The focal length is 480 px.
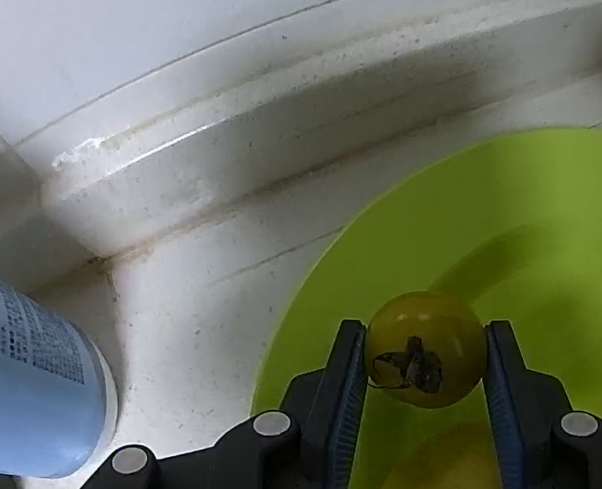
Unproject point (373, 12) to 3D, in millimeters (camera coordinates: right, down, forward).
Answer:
(21, -78, 148)

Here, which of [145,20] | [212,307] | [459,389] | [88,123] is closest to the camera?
[459,389]

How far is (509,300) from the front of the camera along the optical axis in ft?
0.474

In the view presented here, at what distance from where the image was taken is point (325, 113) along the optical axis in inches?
6.55

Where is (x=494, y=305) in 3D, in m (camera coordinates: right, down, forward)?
(0.061, 0.020, 0.145)

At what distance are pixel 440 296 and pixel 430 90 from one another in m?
0.094

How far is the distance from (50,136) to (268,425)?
126 millimetres

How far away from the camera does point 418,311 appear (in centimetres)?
10.6

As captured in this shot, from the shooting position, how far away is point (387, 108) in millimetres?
173

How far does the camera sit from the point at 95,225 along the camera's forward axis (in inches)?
6.89

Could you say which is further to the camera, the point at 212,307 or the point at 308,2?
the point at 212,307

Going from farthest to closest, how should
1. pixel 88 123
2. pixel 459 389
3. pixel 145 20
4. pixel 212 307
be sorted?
pixel 212 307
pixel 88 123
pixel 145 20
pixel 459 389

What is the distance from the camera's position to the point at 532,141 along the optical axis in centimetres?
15.0

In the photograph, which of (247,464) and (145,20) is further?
(145,20)

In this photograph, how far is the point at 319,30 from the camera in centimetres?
14.9

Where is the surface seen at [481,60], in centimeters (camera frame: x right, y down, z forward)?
(6.6, -7.0, 16.3)

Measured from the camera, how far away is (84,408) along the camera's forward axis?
0.459 ft

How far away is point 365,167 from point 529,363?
96 millimetres

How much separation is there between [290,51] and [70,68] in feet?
0.242

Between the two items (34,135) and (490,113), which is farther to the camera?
(490,113)

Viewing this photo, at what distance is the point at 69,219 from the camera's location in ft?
0.550

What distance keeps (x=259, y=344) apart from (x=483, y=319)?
76mm

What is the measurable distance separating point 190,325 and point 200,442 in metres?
0.042
